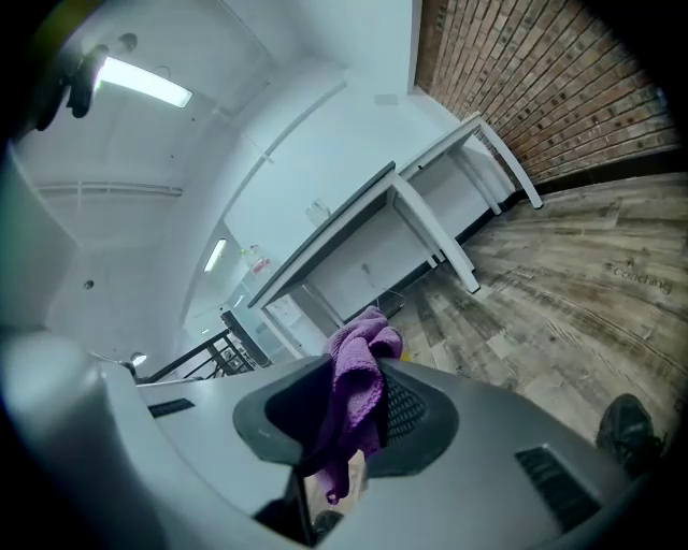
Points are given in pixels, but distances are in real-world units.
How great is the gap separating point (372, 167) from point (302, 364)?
163.9cm

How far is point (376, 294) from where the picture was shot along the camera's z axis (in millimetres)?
1588

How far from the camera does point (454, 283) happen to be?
3.074 feet

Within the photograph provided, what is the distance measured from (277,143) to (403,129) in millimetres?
1345

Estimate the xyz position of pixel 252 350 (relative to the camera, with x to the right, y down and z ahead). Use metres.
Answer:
(-1.514, 1.165, 2.207)

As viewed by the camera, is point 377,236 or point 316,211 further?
point 377,236

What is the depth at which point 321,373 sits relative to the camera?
0.290 ft

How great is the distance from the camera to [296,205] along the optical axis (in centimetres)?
154.6

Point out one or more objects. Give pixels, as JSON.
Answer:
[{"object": "cloth", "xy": [360, 377]}]

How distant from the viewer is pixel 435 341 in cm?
64.6

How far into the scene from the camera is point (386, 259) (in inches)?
58.70

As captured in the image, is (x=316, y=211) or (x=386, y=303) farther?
(x=386, y=303)

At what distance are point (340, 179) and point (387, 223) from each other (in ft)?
2.02

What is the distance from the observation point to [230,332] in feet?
7.01

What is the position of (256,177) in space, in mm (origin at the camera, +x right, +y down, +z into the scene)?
(-1074, -1161, 1574)

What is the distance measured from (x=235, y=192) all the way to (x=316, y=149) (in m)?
1.14

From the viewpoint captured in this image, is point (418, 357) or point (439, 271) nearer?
point (418, 357)

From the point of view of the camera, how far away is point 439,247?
134.7 cm
